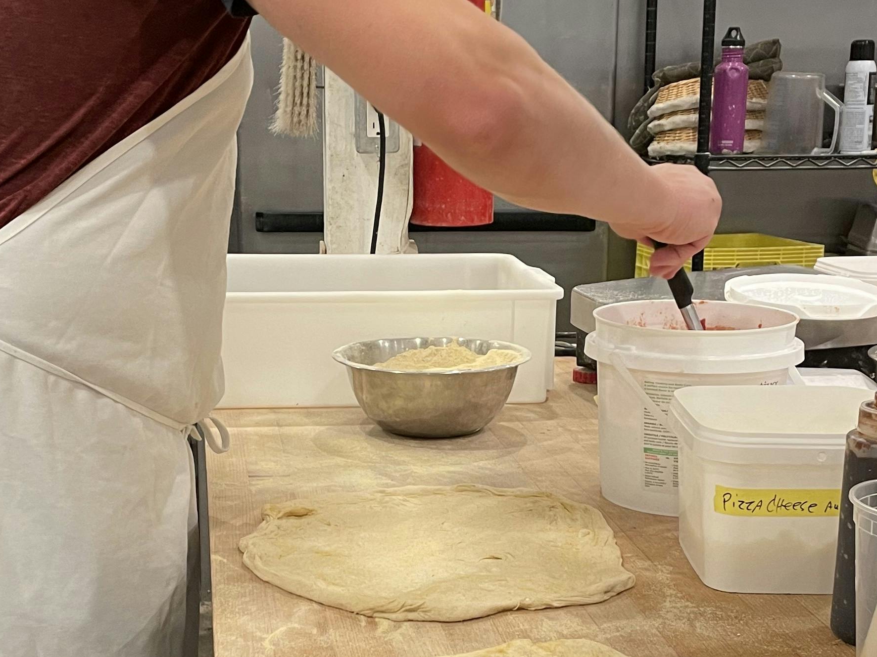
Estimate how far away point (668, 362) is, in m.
1.49
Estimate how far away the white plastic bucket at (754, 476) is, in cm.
123.1
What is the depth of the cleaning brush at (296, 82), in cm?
254.1
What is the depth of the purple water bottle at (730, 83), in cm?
336.3
